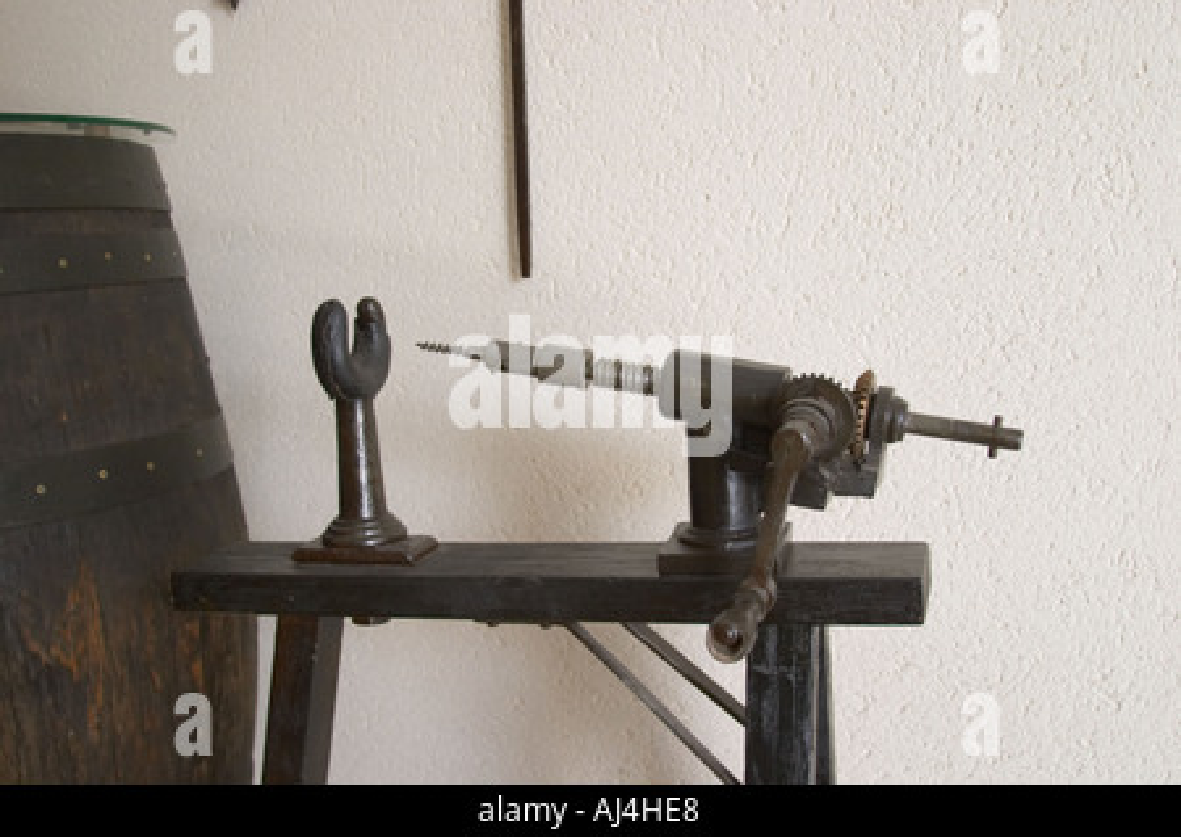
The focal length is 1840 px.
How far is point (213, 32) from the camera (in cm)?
229.5
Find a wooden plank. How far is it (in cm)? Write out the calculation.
Position in the image: (562, 586)
Edge pixels: (174, 586), (925, 586)
Size in pixels = 925 − 174 = 751 px
True size ≈ 74.4 cm
Distance = focal length × true size ÷ size in pixels = 1840 × 74.4 ÷ 751 = 182.3 cm
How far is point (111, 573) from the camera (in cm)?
197.6
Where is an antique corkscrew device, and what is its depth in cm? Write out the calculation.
Position in the image: (754, 452)
Edge pixels: (423, 347), (1016, 447)
Size in pixels = √((1016 − 423)² + (447 − 347)²) = 601 px
True size ≈ 57.7 cm
Distance = focal length × true size ÷ size in pixels = 1840 × 57.7 ÷ 601 = 176.7 cm
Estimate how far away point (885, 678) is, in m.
2.190
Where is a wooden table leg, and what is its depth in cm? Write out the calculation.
Position in the image: (303, 699)
Edge pixels: (292, 783), (313, 617)
Size in pixels = √((313 − 292)² + (783 − 617)²) = 167 px
True size ≈ 17.2 cm
Distance = focal length × true size ÷ size in pixels = 1840 × 17.2 ÷ 167 = 189.5 cm
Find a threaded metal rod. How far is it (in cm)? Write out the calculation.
Position in the image: (562, 355)
Edge pixels: (418, 345), (657, 381)
Size in pixels = √((657 − 418)² + (381 − 345)²) = 242 px
True size ≈ 23.6 cm
Distance = focal length × true size ÷ size in pixels = 1840 × 23.6 ÷ 242 = 179.4 cm
